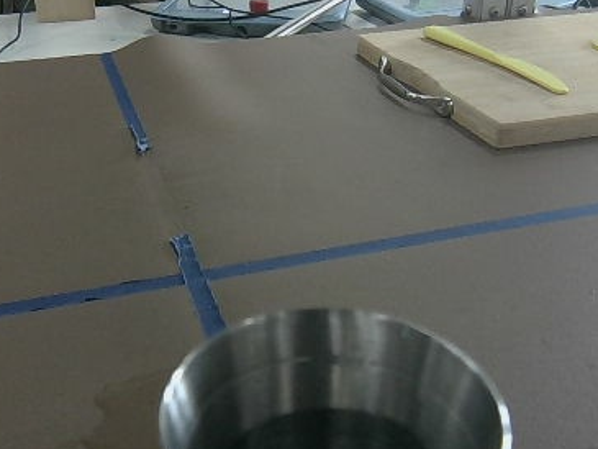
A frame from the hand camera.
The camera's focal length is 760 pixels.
lens-to-point at column 295, row 7 distance: 1148 mm
lens-to-point at column 35, row 418 distance: 276 mm
lens-to-point at column 377, row 54 distance: 636 mm
